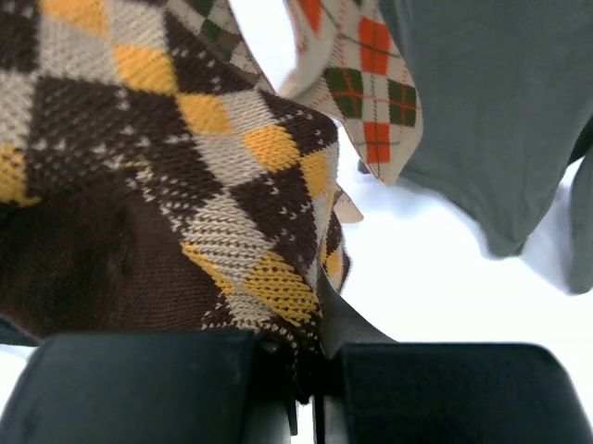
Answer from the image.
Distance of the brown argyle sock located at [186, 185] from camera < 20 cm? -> Yes.
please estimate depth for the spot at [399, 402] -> About 3.0 cm.
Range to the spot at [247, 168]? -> About 9.1 cm.
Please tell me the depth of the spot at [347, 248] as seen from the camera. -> About 43.6 cm.
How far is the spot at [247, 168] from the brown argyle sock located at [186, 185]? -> About 1.6 cm.
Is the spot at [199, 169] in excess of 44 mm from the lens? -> Yes.
